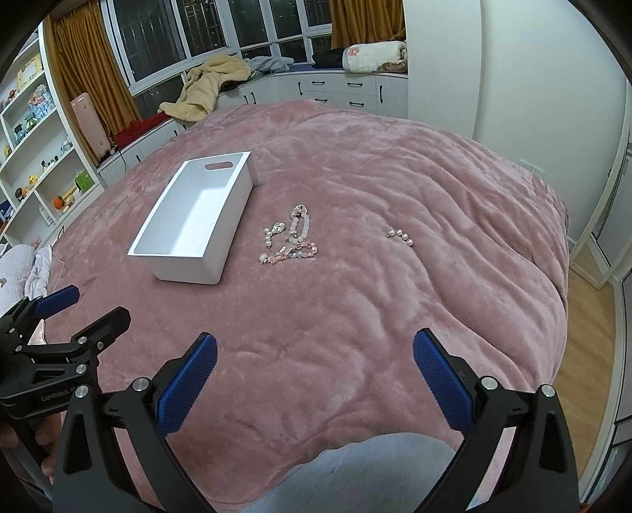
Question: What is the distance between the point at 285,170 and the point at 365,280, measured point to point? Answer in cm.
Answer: Around 38.2 centimeters

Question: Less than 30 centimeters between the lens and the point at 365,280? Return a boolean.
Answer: False

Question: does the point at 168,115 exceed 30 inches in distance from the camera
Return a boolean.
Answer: True

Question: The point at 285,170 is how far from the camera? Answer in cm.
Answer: Around 58.7 centimeters

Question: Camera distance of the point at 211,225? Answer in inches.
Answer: Around 14.7 inches

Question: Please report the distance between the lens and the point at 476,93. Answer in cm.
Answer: Around 74.3 centimeters

